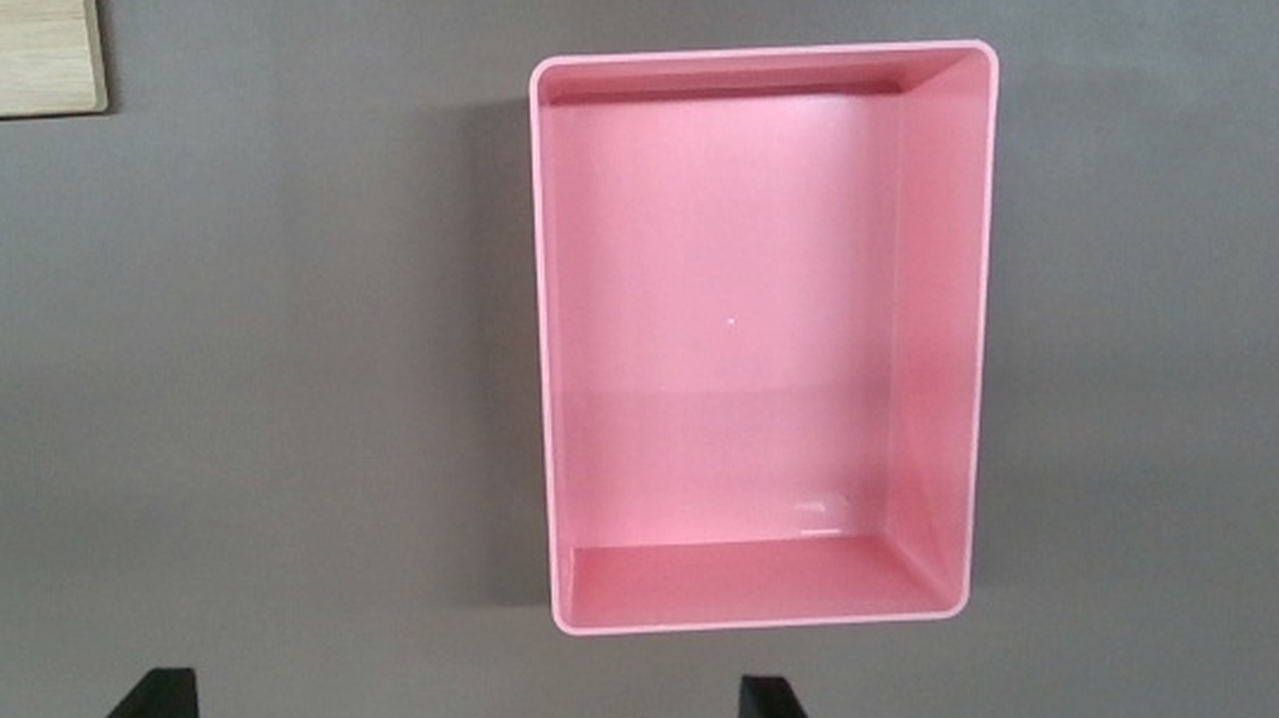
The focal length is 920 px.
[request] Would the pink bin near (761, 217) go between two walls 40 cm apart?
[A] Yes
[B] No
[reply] A
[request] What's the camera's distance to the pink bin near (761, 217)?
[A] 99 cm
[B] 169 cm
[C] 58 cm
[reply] C
